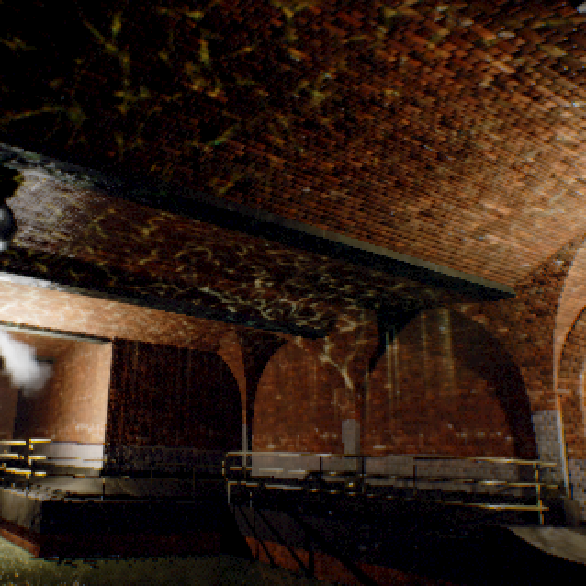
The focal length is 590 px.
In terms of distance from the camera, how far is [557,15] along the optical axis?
16.6 feet

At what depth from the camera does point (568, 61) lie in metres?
5.73

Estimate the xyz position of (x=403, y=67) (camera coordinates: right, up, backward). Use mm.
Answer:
(1009, 2187, -5939)

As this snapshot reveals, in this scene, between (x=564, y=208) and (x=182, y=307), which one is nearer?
(x=564, y=208)

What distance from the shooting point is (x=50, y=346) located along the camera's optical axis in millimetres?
19522

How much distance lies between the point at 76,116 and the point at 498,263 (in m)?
7.73

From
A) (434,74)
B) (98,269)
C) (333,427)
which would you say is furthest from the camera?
(333,427)

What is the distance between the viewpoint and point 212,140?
270 inches

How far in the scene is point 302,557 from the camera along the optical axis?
13.3 metres

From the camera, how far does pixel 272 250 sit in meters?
10.6

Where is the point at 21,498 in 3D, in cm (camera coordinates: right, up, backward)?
(-678, -514, -1374)

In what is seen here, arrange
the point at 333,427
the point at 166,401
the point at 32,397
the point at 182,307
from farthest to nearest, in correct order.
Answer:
the point at 32,397 → the point at 166,401 → the point at 333,427 → the point at 182,307

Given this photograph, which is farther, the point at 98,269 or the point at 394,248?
the point at 98,269

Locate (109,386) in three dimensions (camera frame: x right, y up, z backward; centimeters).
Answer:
(-537, -272, -1644)

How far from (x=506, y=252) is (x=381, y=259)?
219cm

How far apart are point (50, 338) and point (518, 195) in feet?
50.2

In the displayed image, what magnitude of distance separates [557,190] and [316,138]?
12.0 ft

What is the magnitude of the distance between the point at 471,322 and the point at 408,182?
646cm

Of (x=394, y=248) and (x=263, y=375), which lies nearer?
(x=394, y=248)

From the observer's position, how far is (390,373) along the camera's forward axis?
1537 centimetres

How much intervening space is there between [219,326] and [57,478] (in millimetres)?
6888

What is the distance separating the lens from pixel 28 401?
73.7ft

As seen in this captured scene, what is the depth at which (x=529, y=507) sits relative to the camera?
11139mm
